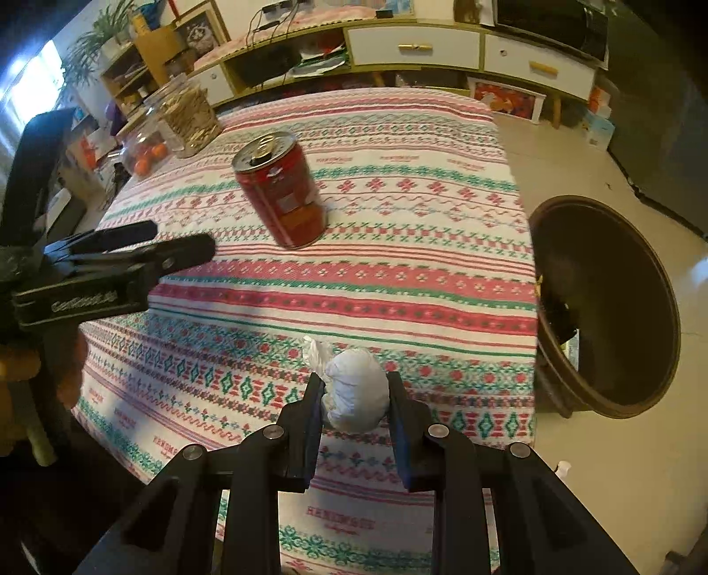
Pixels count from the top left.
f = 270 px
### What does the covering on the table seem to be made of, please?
It seems to be made of woven or printed fabric.

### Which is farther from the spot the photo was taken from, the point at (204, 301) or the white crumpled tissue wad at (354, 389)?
The point at (204, 301).

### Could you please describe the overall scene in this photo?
A black gripper is in the foreground over a table covered with a patterned cloth, and another gripper reaches in from the left. Jars and a can stand on the table, with a large dark bin on the floor to the right. Behind the table is a long cabinet with drawers, and there is a leafy plant near a bright window.

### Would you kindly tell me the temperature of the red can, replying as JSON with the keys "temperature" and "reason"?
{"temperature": null, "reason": "The can's temperature can't be told from a photo."}

